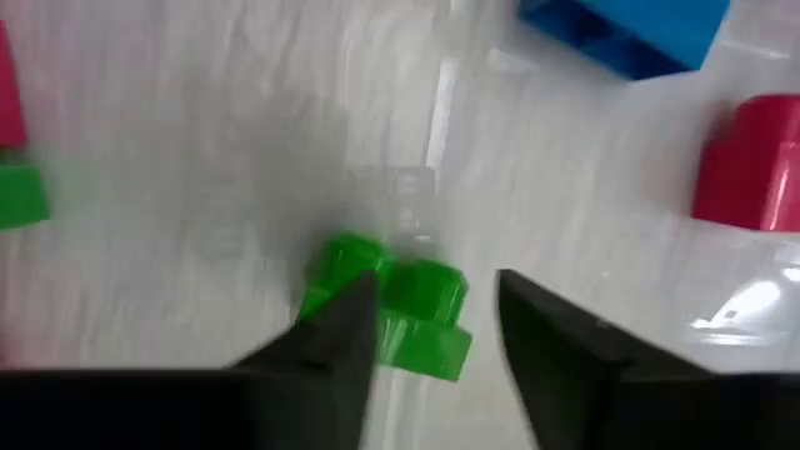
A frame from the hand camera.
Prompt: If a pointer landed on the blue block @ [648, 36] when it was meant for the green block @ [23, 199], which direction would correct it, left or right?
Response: Left

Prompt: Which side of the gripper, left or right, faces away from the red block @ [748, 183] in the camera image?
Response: Left

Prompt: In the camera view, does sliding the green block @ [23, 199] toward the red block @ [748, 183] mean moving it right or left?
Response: Right

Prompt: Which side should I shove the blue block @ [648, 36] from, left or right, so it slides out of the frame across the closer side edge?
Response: Left

